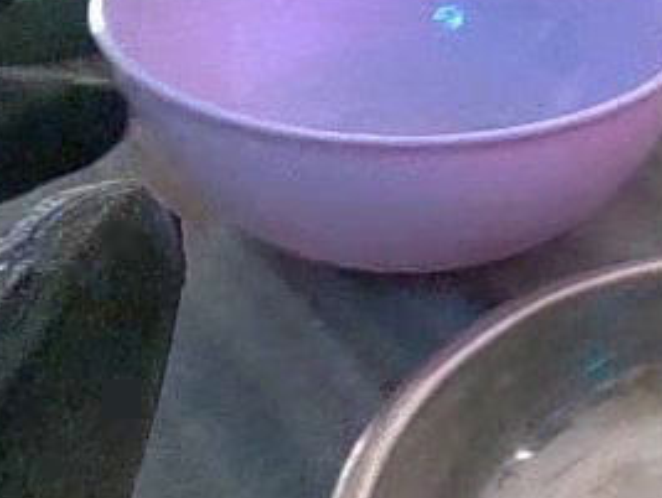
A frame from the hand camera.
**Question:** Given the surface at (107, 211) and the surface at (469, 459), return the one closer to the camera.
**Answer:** surface at (107, 211)

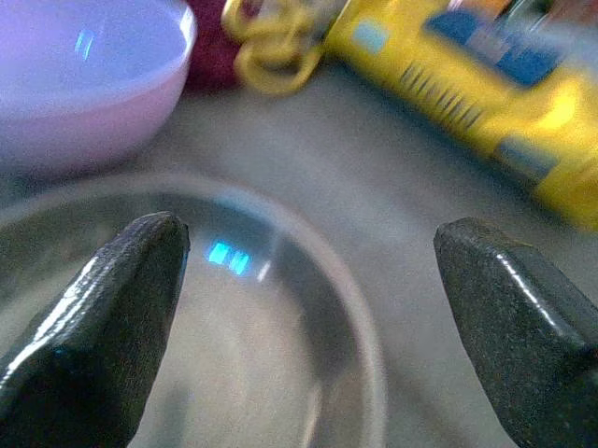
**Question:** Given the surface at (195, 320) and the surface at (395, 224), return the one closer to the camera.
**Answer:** surface at (195, 320)

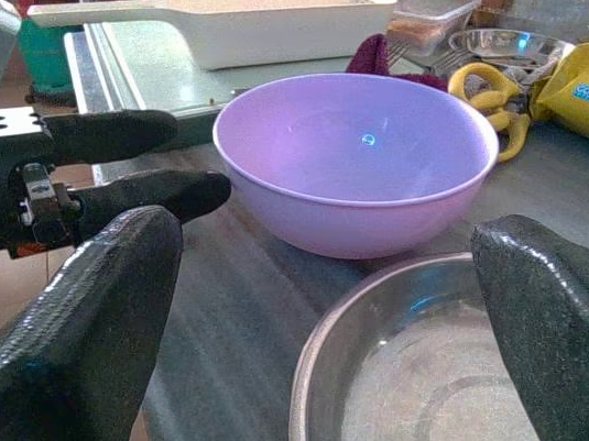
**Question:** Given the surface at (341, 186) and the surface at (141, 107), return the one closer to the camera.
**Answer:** surface at (341, 186)

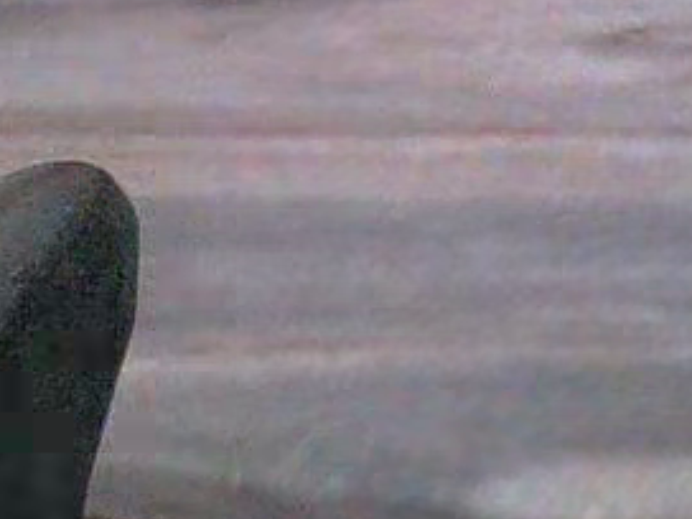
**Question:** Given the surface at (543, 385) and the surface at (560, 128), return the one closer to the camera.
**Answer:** surface at (543, 385)

